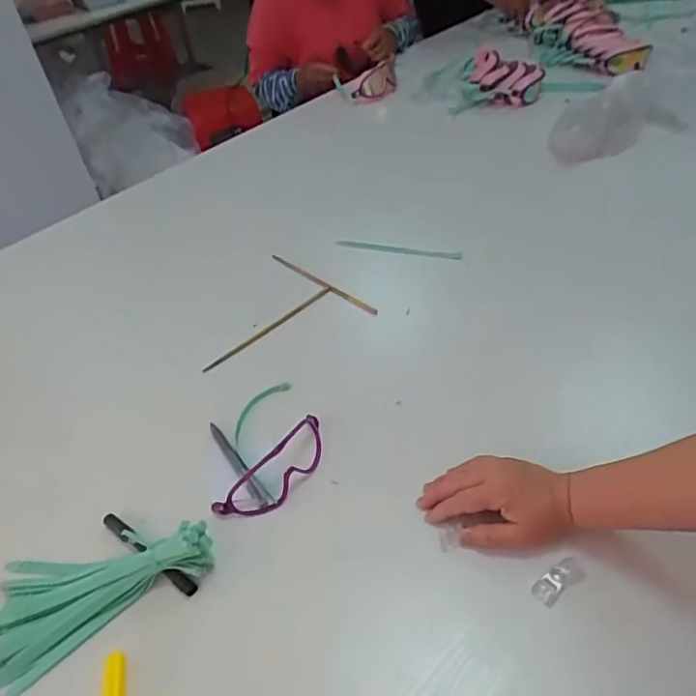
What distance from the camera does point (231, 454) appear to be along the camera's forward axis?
2.228ft

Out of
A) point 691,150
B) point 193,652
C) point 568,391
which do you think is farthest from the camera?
point 568,391

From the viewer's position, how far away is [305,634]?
0.554 m

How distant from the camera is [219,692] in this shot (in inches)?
20.31

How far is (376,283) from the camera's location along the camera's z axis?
1.055 metres

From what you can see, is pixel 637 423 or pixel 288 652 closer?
pixel 288 652

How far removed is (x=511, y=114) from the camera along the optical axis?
1301mm

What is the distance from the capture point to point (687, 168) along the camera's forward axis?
108.1 centimetres

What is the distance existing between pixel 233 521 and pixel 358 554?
13.7 centimetres

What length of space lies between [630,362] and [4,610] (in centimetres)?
119.4

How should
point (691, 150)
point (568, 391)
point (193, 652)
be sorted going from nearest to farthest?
1. point (193, 652)
2. point (691, 150)
3. point (568, 391)

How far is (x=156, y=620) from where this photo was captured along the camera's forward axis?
1.806 feet

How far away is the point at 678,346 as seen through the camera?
123.5 cm

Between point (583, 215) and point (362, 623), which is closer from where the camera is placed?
point (362, 623)

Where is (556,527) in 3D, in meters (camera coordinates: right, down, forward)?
(0.199, 0.171, 0.554)

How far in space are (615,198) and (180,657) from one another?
1022mm

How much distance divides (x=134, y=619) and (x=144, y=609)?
0.011 metres

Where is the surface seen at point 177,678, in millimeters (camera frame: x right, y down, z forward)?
(-153, 297, 520)

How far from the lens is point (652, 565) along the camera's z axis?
1.786ft

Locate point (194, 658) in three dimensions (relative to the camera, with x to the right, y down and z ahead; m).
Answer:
(-0.141, 0.286, 0.533)

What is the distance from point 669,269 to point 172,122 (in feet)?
5.874

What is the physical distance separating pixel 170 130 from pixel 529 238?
151.2cm

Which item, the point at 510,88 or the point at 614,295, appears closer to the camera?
the point at 614,295
